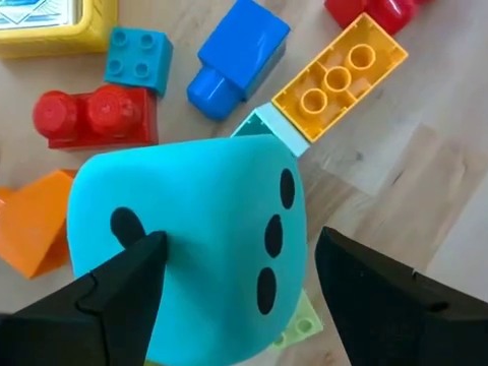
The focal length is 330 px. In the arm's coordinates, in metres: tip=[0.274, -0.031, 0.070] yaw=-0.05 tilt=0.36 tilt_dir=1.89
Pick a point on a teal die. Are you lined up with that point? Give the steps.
Teal die: at (198, 244)
Going straight down, the gripper lands at: (240, 243)
Gap right in the picture: about -0.012 m
Gap up in the picture: about 0.001 m
Picture right, in the arm's axes = (cos(yaw), sin(yaw)) = (cos(-0.05), sin(-0.05)) = (0.999, -0.050)
Picture up, in the arm's axes = (-sin(yaw), cos(yaw)) = (0.050, 0.999)
Move = gap right * picture right + gap up * picture up = -0.012 * (0.999, -0.050) + 0.001 * (0.050, 0.999) = (-0.012, 0.002) m
Target = tip + move = (0.274, -0.031) + (-0.012, 0.002) = (0.262, -0.029) m
Distance to move = sqrt((-0.012)^2 + 0.002^2) = 0.012 m
Lined up (within 0.02 m)? 0.012 < 0.02, so yes
